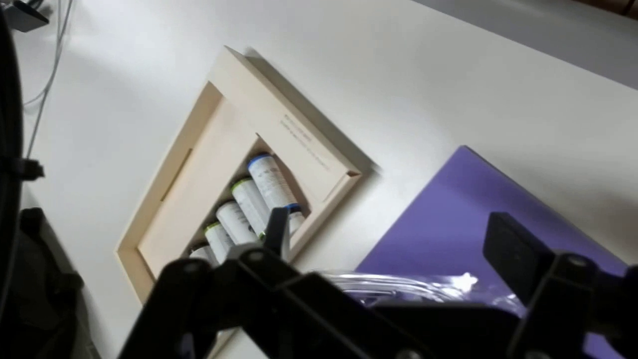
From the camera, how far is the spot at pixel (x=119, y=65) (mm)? 491 mm
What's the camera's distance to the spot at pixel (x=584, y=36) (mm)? 213 mm
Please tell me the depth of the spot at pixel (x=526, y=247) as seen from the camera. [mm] 129 mm
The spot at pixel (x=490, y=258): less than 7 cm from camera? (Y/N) N
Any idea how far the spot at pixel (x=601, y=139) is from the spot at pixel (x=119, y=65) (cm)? 53.0 cm
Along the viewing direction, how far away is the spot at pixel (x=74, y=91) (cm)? 56.0 cm
